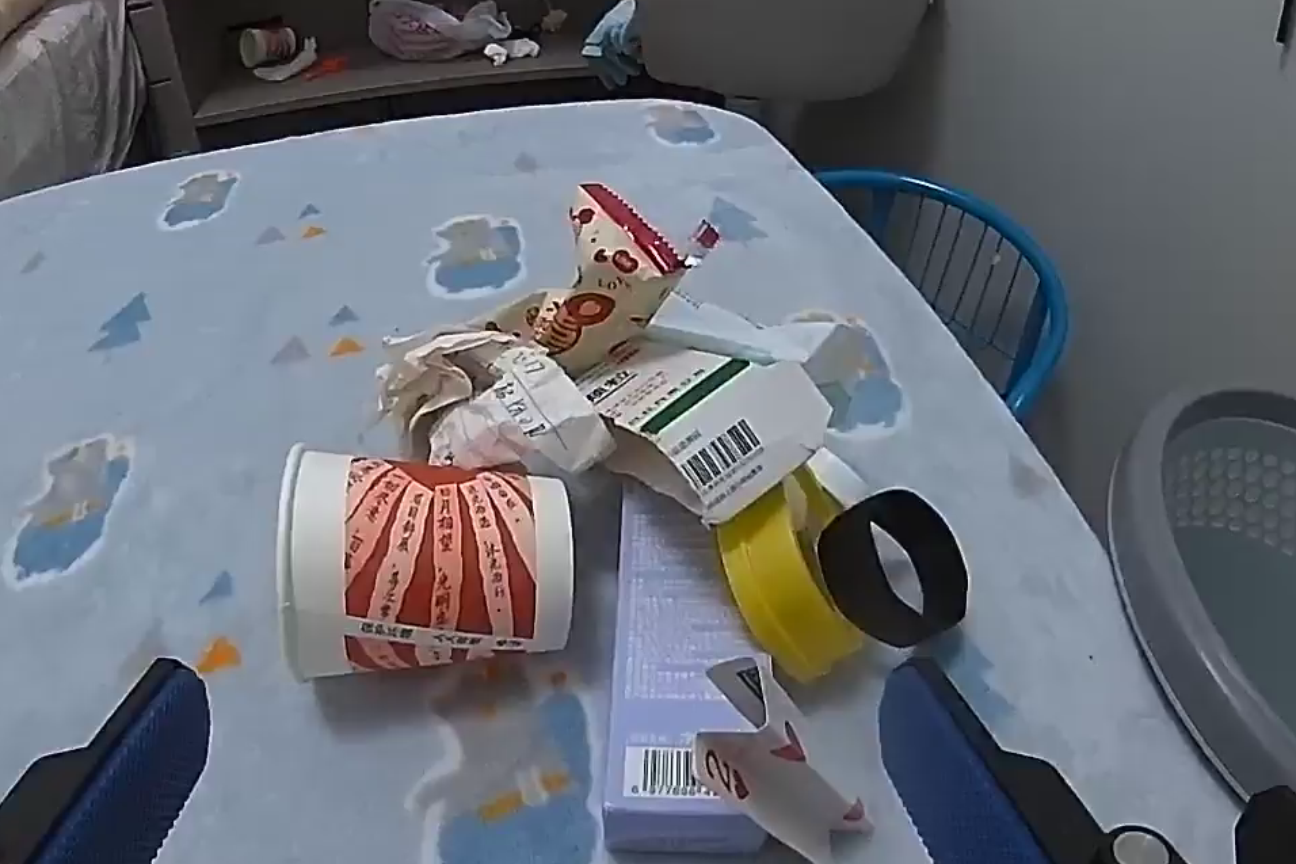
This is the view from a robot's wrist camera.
Suppose someone insists the playing card at pixel [776, 767] is not closer to the camera than the snack wrapper. Are they wrong or right?
wrong

Trimming one side off the image so that the paper cup stays in, which side goes, the right or left?
right

Would the playing card at pixel [776, 767] need a longer hook than the snack wrapper to pull it in to the camera?
no

If the picture were flipped upside down, would the snack wrapper be below the yellow tape roll?
yes

Is it true or false that the yellow tape roll lies on the side of the paper cup opposite the right?
false

